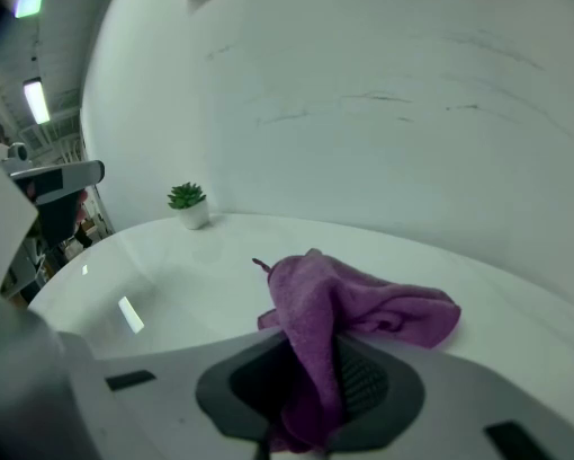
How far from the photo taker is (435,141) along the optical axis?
5.54 inches

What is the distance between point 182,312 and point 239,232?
15.5 cm

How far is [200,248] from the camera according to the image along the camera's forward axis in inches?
10.44

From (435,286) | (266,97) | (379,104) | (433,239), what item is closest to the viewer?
(435,286)

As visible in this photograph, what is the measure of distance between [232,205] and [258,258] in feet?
0.626

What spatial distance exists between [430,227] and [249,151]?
0.308 metres

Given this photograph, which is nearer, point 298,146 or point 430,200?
point 430,200

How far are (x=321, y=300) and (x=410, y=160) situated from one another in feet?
0.643

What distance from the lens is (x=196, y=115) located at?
307 millimetres

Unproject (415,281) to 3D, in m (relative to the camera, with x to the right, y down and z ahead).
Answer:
(0.130, 0.052, 0.138)

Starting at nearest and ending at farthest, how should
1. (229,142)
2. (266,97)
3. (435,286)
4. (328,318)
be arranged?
(328,318) → (435,286) → (266,97) → (229,142)

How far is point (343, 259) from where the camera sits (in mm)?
188

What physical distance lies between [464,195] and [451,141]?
70 mm

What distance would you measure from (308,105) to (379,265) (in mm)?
224

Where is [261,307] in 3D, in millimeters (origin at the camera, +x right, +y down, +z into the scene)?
(-25, 72, 153)

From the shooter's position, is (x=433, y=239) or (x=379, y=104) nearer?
(x=379, y=104)

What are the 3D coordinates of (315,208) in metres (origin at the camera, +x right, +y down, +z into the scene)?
(0.045, -0.035, 0.266)

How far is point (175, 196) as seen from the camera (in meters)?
0.298

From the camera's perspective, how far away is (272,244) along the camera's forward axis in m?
0.241

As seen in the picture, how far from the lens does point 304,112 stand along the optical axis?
208mm

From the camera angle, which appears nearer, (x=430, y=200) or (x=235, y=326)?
(x=235, y=326)

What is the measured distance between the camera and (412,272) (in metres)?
0.149

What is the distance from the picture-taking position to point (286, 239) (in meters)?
0.246
